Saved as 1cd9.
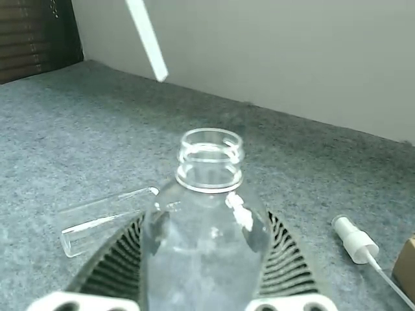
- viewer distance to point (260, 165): 37.1 cm
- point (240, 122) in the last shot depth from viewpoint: 47.0 cm
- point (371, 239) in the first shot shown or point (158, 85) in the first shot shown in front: Point (371, 239) in the first shot shown
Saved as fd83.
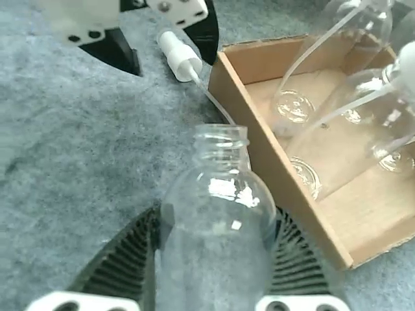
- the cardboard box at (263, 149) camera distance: 18.0 cm
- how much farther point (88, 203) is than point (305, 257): 7.9 cm
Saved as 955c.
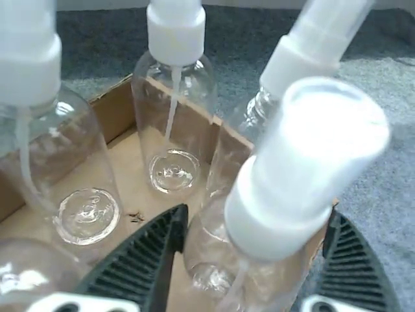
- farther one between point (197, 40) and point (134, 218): Point (134, 218)
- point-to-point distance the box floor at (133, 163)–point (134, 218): 4.2 cm
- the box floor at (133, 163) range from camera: 21.1 cm
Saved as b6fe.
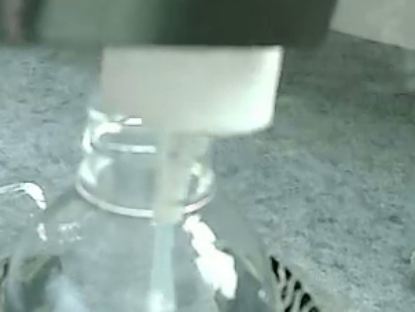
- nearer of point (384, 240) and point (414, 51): Point (384, 240)
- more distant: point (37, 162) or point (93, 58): Point (93, 58)
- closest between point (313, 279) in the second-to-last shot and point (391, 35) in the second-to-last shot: Point (313, 279) in the second-to-last shot
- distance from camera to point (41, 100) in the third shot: 8.9 cm
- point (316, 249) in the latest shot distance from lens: 29.8 cm
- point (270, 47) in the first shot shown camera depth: 46.5 cm
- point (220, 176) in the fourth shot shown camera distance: 33.8 cm
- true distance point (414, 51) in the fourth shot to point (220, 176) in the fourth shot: 21.2 cm
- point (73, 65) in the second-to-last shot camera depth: 26.2 cm
